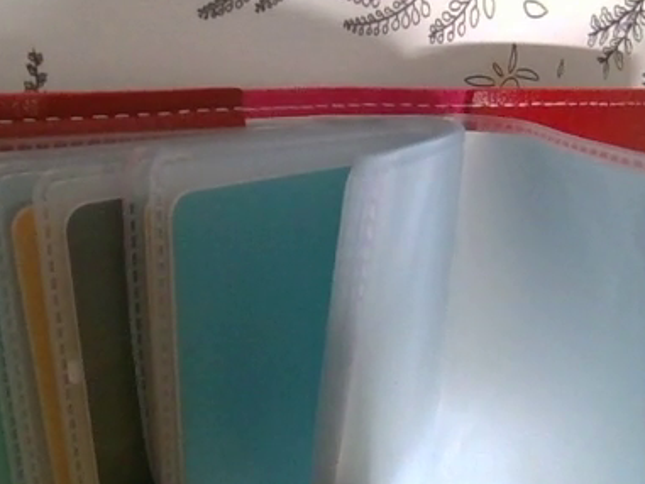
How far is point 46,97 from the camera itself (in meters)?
0.082

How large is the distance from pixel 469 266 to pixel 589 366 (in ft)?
0.090

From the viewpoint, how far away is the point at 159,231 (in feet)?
0.251

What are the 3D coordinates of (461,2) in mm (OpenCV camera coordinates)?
(24, -42, 123)

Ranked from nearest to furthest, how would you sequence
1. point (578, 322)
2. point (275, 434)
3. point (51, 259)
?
point (51, 259), point (275, 434), point (578, 322)

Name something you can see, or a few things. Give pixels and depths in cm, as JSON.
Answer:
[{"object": "teal card", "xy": [254, 374], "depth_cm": 8.9}]

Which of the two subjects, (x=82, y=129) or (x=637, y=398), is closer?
(x=82, y=129)

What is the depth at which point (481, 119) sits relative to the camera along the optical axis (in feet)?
0.417

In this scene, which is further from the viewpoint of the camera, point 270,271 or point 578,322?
point 578,322

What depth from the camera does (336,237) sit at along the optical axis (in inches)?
3.67

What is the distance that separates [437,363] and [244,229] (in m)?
0.058

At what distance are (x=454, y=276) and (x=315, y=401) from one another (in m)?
0.041

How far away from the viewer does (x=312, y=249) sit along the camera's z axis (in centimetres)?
9.1

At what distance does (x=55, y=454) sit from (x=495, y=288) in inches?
3.21

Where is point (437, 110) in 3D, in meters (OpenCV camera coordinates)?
(0.020, -0.023, 0.122)

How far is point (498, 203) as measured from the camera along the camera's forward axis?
123mm

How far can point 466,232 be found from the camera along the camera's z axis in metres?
0.125

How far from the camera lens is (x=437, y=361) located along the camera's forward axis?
0.409 feet
